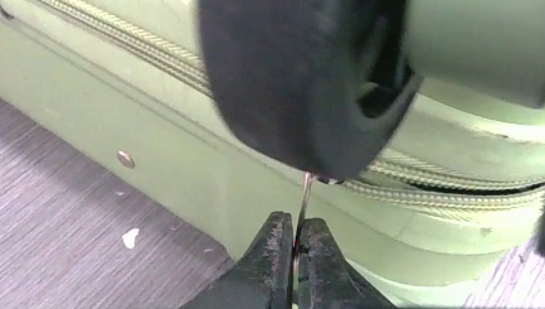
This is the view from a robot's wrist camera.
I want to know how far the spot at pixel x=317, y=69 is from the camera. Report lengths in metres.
It's about 0.049 m away.

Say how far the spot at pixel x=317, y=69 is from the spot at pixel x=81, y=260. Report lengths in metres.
About 0.231 m, straight-line.

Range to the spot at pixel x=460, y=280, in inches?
Its depth is about 6.2 in.

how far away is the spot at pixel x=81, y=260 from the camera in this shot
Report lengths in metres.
Maybe 0.254 m.

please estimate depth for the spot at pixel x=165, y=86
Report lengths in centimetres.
It's roughly 16.0 cm from the lens.

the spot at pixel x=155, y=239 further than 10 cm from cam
Yep.

